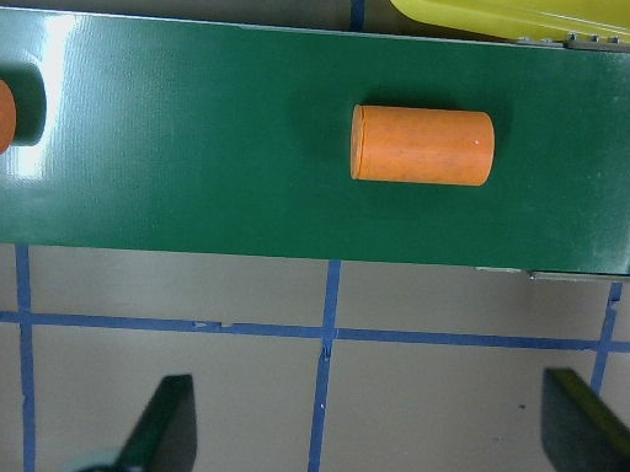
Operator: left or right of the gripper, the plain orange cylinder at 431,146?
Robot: right
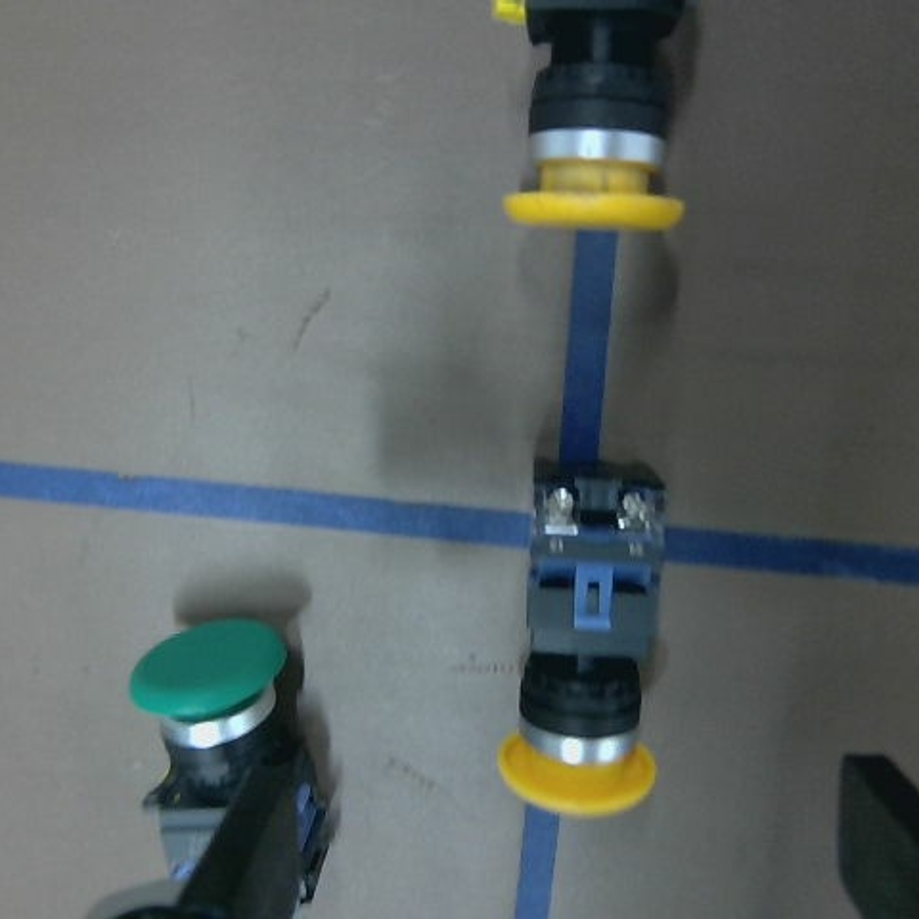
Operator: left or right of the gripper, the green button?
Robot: left
